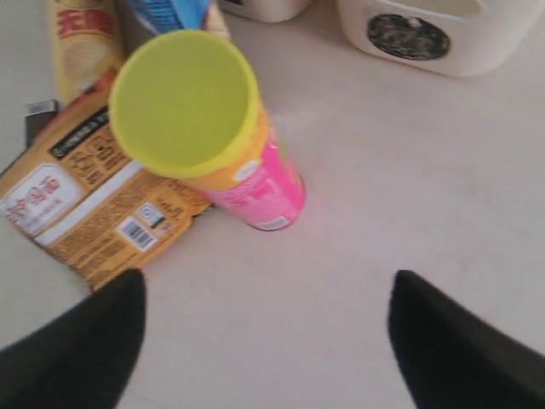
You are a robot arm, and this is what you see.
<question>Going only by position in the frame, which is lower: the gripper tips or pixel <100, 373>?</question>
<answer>pixel <100, 373></answer>
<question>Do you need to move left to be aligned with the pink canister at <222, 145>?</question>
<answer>yes</answer>
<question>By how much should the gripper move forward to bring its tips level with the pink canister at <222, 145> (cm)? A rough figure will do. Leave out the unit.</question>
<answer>8</answer>
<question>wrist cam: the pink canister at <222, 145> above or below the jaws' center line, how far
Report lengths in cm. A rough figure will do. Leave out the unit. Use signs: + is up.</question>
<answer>2</answer>
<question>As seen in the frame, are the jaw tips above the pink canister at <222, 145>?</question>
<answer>no</answer>
